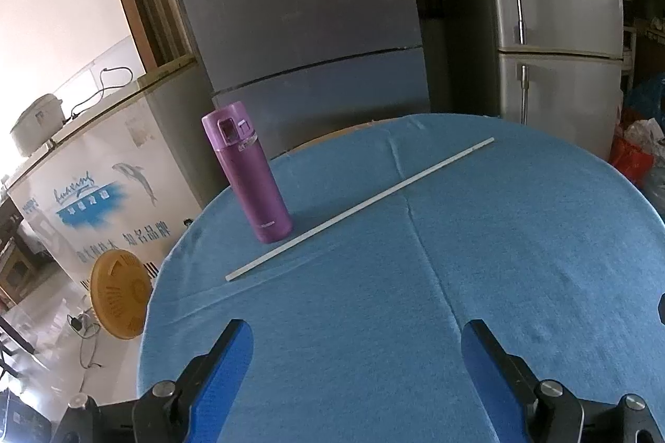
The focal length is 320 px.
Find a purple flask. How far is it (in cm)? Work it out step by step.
Location: (247, 179)
Endpoints: (229, 183), (269, 166)
Size in the image = sqrt((269 - 229)^2 + (183 - 166)^2) = 43 px
Actual size ≈ 6.3 cm
Depth = focal length * actual size / size in the image = 320 * 6.3 / 43 = 46.9 cm
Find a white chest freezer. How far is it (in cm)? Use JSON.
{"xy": [94, 188], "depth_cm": 93.6}
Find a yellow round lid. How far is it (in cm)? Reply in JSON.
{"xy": [120, 293], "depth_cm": 92.6}
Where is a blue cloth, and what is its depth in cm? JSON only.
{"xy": [408, 298], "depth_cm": 38.1}
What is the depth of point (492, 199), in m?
0.482
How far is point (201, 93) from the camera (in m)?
1.132
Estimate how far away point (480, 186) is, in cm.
51.1
